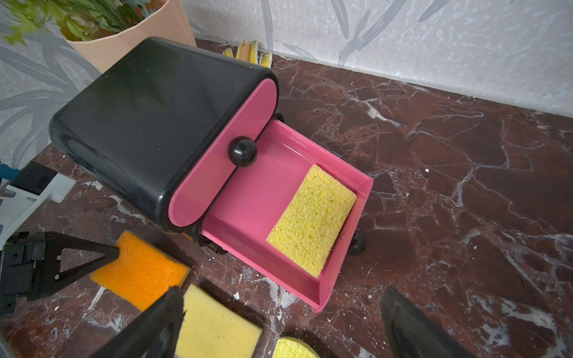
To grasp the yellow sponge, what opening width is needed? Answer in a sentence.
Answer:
For the yellow sponge, the width is 7.4 centimetres.
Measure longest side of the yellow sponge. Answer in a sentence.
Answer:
Tip to tip, the yellow sponge measures about 12.0 centimetres.
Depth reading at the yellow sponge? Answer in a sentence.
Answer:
Along the camera's viewing axis, the yellow sponge is 26.7 centimetres out.
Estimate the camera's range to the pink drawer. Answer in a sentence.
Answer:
From where the picture was taken, the pink drawer is about 27.9 centimetres away.
